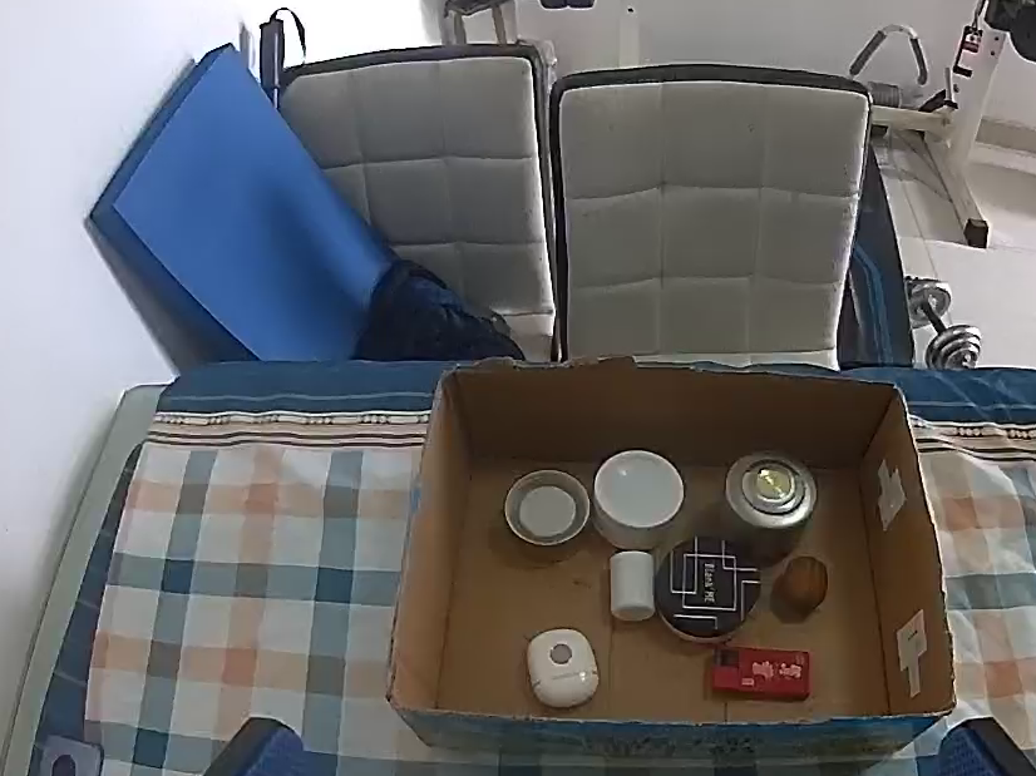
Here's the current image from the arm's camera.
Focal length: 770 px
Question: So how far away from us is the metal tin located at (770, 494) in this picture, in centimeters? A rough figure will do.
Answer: roughly 53cm

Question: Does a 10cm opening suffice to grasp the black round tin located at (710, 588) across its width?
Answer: yes

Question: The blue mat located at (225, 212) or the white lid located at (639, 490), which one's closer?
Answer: the white lid

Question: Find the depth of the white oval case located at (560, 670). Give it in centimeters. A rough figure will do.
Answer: roughly 49cm

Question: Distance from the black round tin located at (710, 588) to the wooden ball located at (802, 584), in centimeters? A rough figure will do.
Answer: roughly 7cm

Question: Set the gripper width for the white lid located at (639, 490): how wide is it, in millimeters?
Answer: roughly 65mm

